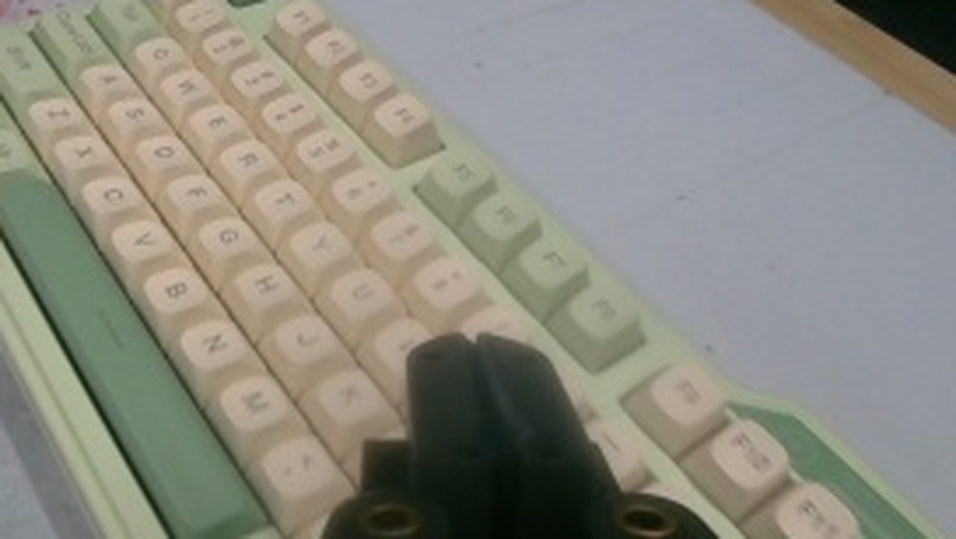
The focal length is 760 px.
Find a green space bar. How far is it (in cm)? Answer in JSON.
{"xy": [204, 505], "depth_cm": 15.3}
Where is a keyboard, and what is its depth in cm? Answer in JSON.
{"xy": [232, 222], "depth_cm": 19.8}
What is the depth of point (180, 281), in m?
0.185
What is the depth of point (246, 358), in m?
0.175
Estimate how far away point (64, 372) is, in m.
0.175
